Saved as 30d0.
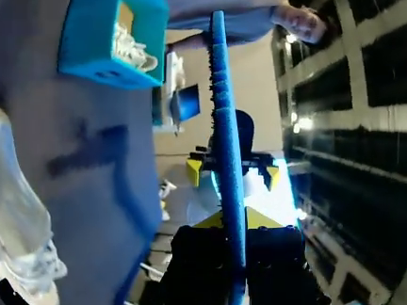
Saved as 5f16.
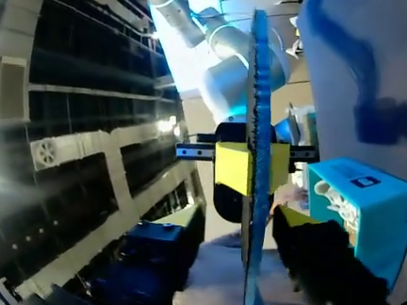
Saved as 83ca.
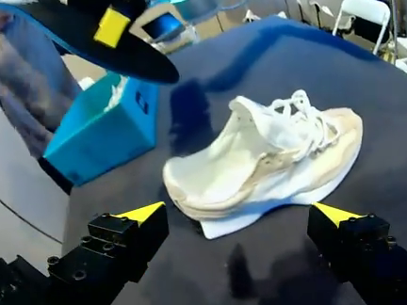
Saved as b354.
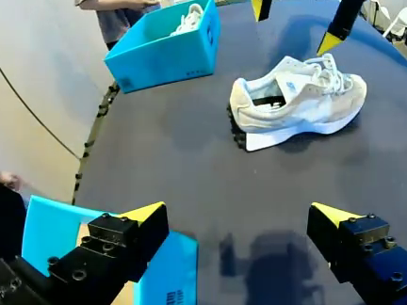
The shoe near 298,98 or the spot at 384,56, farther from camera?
the spot at 384,56
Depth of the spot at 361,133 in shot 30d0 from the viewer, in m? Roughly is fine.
3.1 m
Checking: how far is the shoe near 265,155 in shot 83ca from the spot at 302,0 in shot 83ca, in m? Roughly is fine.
2.3 m
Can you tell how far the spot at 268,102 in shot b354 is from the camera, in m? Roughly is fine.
0.3 m
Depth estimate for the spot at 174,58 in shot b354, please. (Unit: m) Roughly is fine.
0.5 m
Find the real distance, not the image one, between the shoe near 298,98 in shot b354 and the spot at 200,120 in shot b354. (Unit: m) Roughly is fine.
0.2 m
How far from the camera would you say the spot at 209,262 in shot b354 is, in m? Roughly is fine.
0.3 m
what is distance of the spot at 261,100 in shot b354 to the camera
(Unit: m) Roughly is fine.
0.3 m
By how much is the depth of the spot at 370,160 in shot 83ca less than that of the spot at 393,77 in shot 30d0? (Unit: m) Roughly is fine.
1.8 m
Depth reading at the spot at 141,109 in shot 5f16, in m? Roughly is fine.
4.7 m
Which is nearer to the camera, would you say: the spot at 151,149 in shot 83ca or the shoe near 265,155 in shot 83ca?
the shoe near 265,155 in shot 83ca
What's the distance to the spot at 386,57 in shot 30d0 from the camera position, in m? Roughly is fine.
2.1 m
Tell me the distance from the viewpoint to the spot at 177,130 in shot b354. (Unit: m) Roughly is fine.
0.4 m
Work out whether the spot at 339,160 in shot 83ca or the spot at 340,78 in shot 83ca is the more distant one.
the spot at 340,78 in shot 83ca
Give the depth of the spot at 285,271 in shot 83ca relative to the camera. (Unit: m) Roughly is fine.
0.2 m
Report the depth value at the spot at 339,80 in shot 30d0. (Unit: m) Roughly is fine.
3.5 m
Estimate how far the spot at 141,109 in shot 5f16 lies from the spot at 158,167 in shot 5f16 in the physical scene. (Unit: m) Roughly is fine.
1.5 m
